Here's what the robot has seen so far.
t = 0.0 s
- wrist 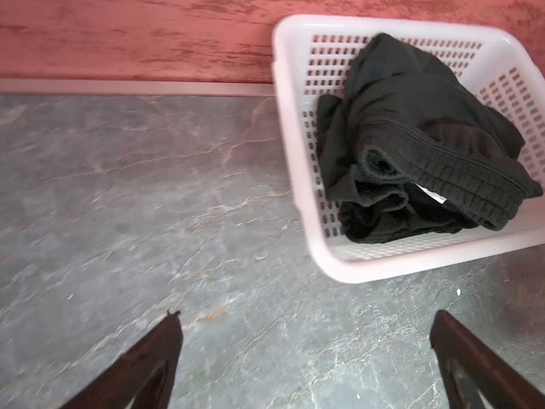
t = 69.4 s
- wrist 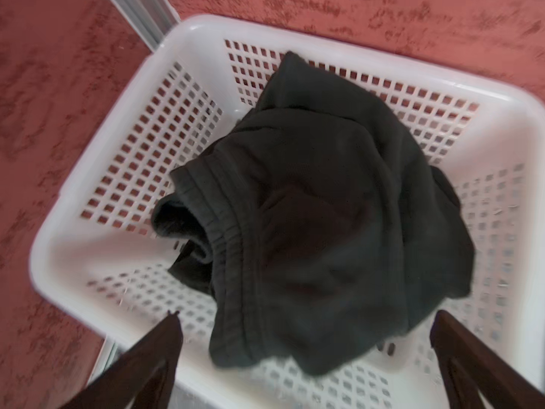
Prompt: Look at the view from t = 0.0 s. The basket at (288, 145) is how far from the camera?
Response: roughly 22.5 cm

